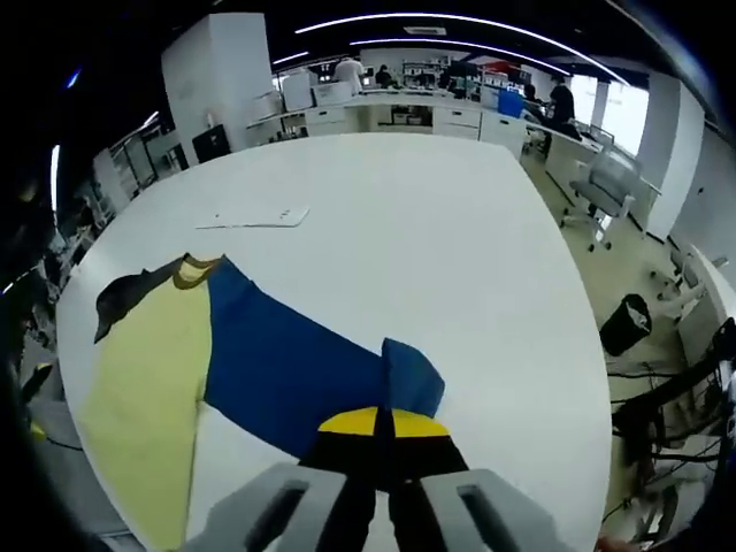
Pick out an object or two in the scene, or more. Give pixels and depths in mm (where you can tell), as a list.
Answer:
- blue sleeve (282,368): 216 mm
- bin (628,324)
- thin white sheet (255,216): 413 mm

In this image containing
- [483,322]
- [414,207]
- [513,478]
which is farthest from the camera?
[414,207]

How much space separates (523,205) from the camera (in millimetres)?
399

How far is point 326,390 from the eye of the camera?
0.665 ft

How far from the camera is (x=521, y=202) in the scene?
0.403m

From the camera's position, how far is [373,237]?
34.2cm

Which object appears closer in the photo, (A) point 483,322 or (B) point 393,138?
(A) point 483,322

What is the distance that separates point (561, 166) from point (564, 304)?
9.730 ft

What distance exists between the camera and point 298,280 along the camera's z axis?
0.296 meters

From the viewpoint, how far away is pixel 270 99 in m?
1.618

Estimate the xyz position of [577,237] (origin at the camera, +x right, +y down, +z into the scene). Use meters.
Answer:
(1.734, -0.506, 1.540)

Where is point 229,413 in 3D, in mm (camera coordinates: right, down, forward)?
(-146, 116, 185)

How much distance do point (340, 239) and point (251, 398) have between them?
0.794ft

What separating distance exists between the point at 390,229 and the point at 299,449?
30.5cm

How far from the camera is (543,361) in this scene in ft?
0.677

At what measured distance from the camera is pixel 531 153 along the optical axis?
295.0 centimetres

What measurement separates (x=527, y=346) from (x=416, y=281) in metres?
0.148

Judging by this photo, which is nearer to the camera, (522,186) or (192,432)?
(192,432)
